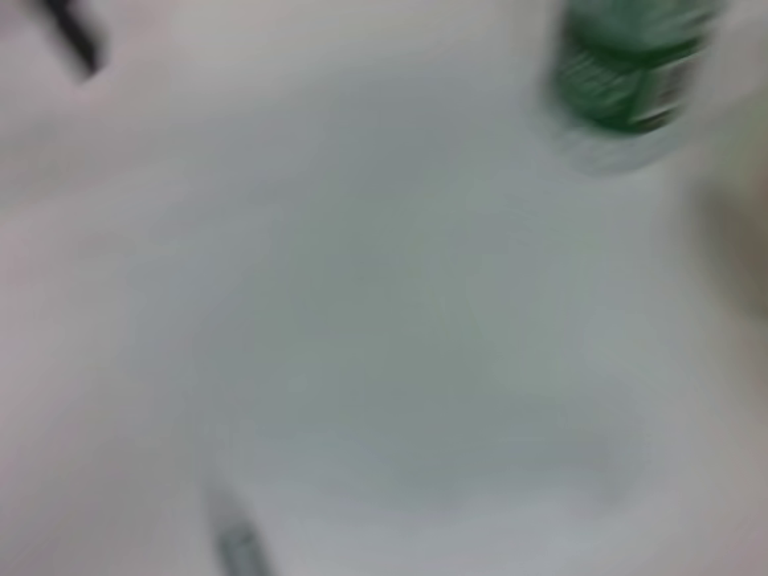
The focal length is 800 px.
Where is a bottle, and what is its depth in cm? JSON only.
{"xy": [628, 60], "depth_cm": 29.4}
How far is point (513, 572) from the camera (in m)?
0.28
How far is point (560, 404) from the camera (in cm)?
31.2
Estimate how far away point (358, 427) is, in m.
0.31
